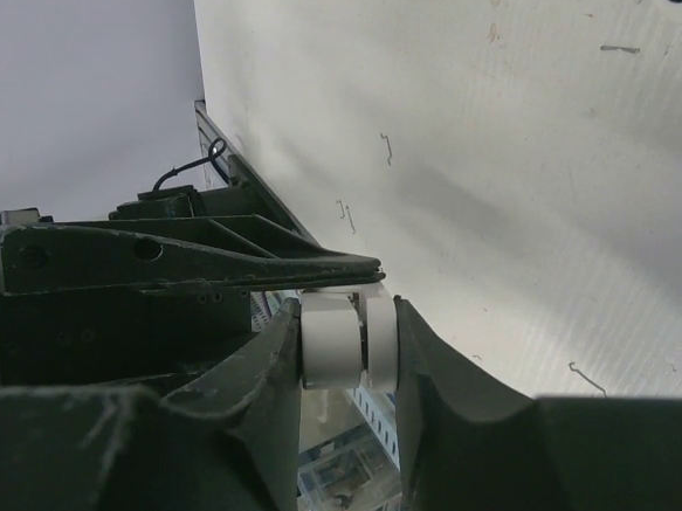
[request] how far away is the spot at pixel x=107, y=249 from the camera in this shot
(Unit: m) Number only.
[reply] 0.154
[request] How much distance separates the camera from the spot at pixel x=19, y=158? (Unit: m) Number only.
[reply] 0.679
[request] Depth of the spot at pixel x=502, y=240 from the viewer? (Unit: m) Number only.
[reply] 0.199
